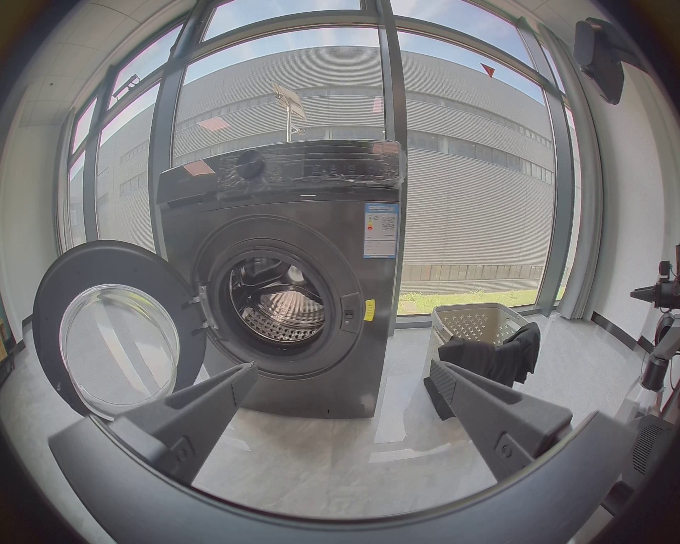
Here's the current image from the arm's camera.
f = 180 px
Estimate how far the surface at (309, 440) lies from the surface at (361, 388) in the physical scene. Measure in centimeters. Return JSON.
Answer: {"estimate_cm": 27.9}
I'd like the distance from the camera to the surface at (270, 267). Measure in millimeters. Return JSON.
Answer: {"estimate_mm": 648}
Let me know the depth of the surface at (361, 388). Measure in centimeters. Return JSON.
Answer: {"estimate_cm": 49.7}
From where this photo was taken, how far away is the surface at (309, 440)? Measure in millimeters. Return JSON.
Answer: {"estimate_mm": 484}
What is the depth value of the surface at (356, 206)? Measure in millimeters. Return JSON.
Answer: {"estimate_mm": 342}
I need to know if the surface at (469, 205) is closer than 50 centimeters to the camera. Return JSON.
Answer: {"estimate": false}
